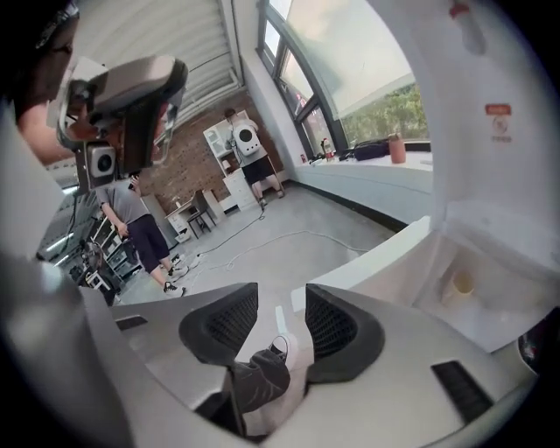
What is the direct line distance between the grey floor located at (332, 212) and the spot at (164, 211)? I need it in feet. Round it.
It's about 14 feet.
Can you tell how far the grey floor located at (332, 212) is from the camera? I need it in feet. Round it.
Depth: 4 feet.
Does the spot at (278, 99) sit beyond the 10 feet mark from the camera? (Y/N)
N
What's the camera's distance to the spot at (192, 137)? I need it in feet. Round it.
Estimated at 8 feet.
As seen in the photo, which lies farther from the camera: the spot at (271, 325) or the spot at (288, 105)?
It would be the spot at (288, 105).
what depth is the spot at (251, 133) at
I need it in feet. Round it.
About 6 feet.
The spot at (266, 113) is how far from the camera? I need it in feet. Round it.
Close to 7 feet.
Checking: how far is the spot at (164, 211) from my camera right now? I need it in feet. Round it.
Approximately 10 feet.
